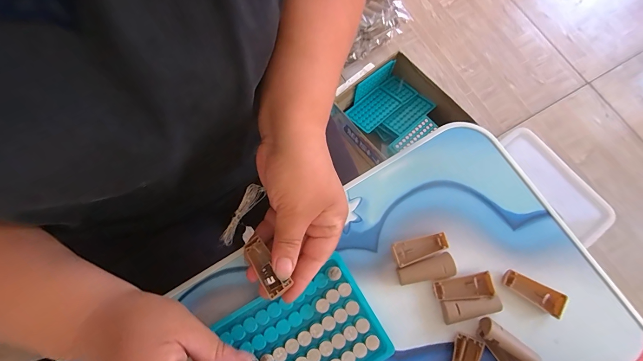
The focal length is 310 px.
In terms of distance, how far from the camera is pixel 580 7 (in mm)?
996

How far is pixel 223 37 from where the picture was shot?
0.190 metres

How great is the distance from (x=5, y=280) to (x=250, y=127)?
0.684ft

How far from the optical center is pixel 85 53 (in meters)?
0.166

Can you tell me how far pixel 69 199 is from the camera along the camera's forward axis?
203 millimetres

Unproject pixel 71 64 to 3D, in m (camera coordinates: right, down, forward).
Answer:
(-0.131, -0.061, 0.165)

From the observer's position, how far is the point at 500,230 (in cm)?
29.1

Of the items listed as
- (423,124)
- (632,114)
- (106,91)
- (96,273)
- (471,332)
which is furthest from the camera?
(632,114)

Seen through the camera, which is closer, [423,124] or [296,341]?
[296,341]

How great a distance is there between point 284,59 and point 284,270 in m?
0.164

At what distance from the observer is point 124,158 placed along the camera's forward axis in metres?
0.201

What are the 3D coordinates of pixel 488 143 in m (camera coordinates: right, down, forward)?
(0.168, -0.037, 0.315)

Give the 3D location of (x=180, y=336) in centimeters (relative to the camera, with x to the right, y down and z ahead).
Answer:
(-9.7, 10.6, 21.4)

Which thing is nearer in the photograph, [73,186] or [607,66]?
[73,186]

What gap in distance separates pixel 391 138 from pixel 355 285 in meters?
0.604

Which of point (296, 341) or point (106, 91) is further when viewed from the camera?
point (296, 341)

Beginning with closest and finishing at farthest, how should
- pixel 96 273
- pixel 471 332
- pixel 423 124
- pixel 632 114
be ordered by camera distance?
pixel 96 273 < pixel 471 332 < pixel 423 124 < pixel 632 114

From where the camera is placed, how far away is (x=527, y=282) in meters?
0.275

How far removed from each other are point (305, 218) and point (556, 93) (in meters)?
0.985

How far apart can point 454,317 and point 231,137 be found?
240mm

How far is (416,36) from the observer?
3.144 feet

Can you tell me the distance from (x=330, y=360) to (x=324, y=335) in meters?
0.019

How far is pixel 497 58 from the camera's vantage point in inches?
36.93
